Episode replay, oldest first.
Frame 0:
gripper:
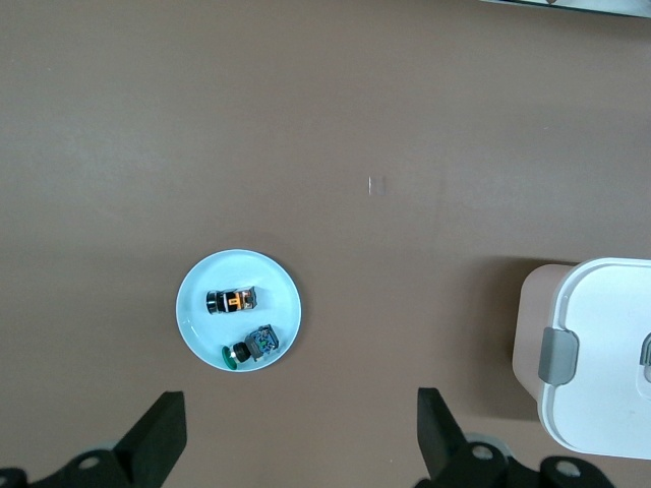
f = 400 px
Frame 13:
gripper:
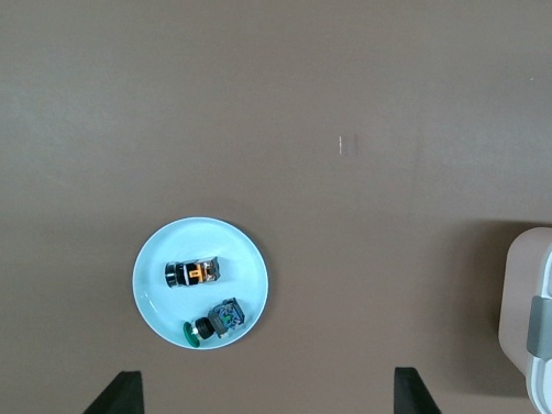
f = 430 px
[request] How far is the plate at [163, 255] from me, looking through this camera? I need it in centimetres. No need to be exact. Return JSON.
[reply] {"answer_cm": 61}
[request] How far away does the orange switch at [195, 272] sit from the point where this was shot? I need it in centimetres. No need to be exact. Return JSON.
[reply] {"answer_cm": 57}
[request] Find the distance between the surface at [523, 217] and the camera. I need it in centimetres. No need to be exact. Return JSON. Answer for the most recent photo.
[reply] {"answer_cm": 58}
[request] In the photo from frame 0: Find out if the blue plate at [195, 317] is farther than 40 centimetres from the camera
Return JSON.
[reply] {"answer": true}
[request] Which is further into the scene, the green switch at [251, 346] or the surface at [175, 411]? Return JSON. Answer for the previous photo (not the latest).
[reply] {"answer": "green switch at [251, 346]"}
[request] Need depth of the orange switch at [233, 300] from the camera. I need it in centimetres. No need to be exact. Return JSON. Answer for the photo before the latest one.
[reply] {"answer_cm": 57}
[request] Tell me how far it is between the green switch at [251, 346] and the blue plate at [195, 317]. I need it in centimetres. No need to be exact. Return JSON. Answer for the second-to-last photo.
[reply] {"answer_cm": 10}
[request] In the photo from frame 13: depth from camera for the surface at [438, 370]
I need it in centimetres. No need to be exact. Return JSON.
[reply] {"answer_cm": 60}
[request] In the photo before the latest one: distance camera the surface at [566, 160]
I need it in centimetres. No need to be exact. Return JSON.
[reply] {"answer_cm": 59}
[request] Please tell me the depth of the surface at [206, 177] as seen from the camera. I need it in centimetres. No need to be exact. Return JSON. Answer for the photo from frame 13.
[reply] {"answer_cm": 60}
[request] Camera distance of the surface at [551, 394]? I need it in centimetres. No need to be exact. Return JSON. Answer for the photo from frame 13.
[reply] {"answer_cm": 44}
